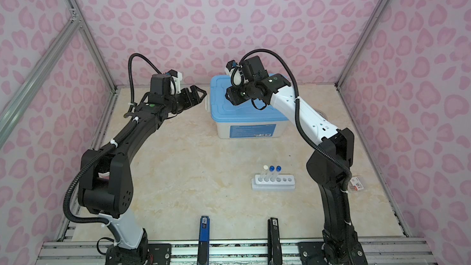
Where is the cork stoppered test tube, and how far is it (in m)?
(265, 167), 0.769 m
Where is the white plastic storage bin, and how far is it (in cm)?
(268, 129), 95.6 cm
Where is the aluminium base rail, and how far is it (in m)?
(58, 257), 0.762 m
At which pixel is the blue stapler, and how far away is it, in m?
(204, 242), 0.763 m
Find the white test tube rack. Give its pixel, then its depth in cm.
(283, 182), 85.8 cm
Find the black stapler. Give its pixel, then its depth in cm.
(274, 261), 68.9 cm
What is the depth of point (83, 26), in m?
0.969
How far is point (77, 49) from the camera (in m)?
0.978
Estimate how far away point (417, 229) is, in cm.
81.0
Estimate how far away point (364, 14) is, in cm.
97.8
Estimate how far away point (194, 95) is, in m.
0.803
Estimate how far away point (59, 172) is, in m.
0.867
